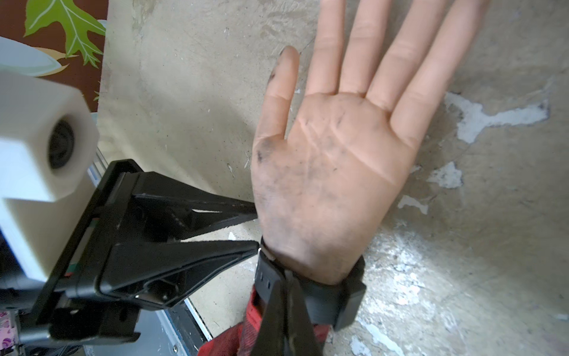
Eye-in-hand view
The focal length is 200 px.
the black watch seen at (326, 295) ↔ point (81, 32) distance: 60.7 cm
point (507, 274) ↔ point (100, 164) distance: 63.0 cm
point (388, 340) ↔ point (392, 181) distance: 11.4 cm
point (312, 205) ↔ point (52, 167) distance: 10.9 cm
the black watch seen at (326, 295) camera depth: 10.0 cm
